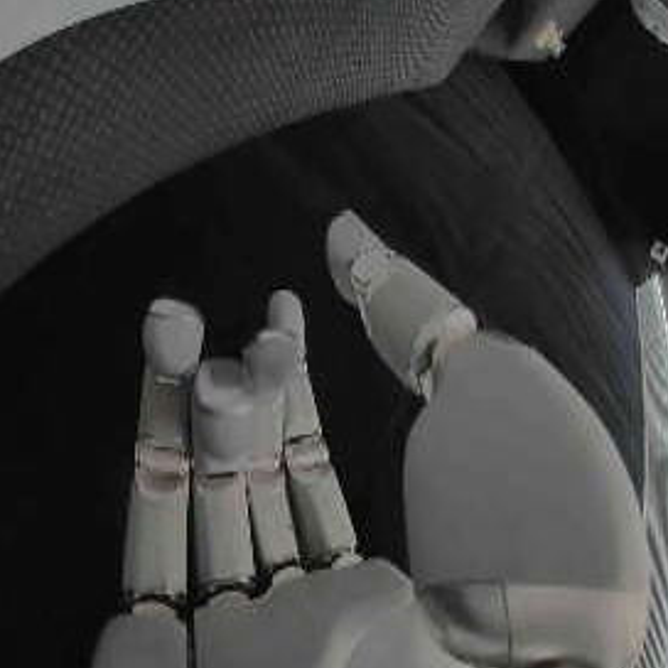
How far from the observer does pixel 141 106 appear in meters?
0.20

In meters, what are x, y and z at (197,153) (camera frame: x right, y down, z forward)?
(-0.130, -0.139, 0.287)

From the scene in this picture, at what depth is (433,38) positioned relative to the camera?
46.0 cm

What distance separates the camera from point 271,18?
8.93 inches

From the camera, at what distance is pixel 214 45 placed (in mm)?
208

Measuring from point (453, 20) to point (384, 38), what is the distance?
0.20 metres

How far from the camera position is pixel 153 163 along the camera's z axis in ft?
0.81

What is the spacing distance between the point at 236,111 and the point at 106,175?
5.19 inches

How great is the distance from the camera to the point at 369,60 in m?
0.39

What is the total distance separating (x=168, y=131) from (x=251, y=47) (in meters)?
0.09

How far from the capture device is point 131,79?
0.17 meters

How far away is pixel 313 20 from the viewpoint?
0.26 metres

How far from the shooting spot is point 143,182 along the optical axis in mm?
253

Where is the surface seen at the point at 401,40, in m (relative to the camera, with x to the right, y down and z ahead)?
(0.089, -0.340, 0.404)

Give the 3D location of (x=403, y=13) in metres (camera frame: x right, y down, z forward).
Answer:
(0.082, -0.332, 0.349)
